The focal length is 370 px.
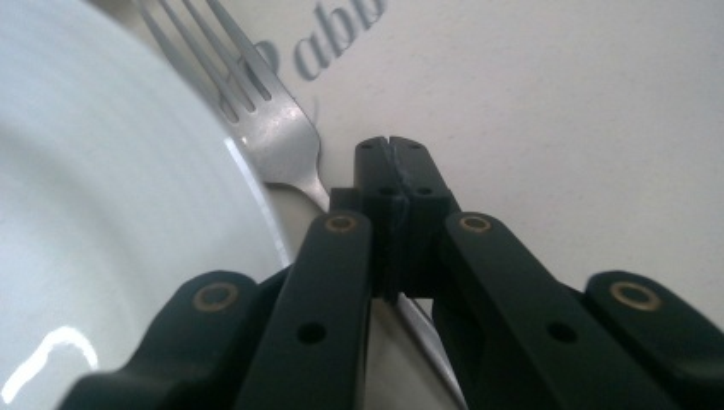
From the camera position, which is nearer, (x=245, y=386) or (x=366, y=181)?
(x=245, y=386)

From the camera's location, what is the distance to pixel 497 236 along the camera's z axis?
0.245 ft

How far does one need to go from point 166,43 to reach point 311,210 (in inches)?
2.66

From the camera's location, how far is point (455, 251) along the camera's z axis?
73mm

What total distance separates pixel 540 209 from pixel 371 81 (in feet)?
0.223

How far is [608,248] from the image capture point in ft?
0.392

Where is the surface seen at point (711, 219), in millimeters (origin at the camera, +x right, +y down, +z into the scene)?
(119, 5, 124)

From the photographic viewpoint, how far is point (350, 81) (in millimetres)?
117

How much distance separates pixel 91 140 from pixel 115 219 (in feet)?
0.058

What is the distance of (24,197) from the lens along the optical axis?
0.302 ft

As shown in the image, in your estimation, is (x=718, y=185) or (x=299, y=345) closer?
(x=299, y=345)

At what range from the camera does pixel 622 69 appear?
0.409 feet

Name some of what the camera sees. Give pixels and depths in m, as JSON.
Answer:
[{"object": "fork", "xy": [282, 140], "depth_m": 0.112}]

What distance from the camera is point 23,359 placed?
92mm

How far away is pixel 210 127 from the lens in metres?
0.077

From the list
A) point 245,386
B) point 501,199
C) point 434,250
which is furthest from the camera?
point 501,199

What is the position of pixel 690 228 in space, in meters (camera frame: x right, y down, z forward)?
(0.111, 0.008, 0.123)

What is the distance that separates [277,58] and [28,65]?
60mm
